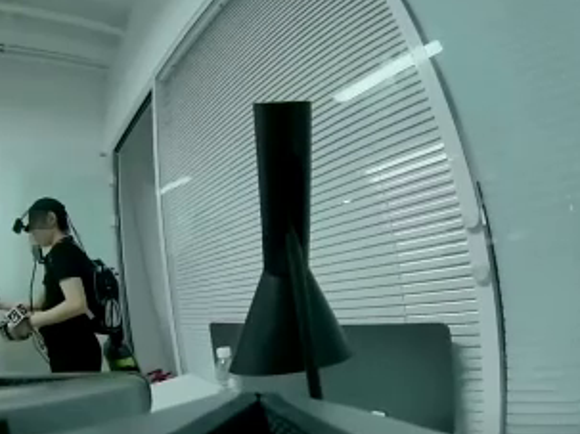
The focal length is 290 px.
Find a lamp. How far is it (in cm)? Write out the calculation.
Position in the image: (291, 333)
Opposite edges: (289, 371), (311, 124)
Size in the image = √((311 - 289)² + (371 - 124)²) = 248 px
Physical size ≈ 20.8 cm
Distance from the camera = focal length × physical size / size in the image = 290 × 20.8 / 248 = 24.3 cm
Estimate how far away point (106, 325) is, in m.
1.270
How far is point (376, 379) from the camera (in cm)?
57.1
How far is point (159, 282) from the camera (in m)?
2.026
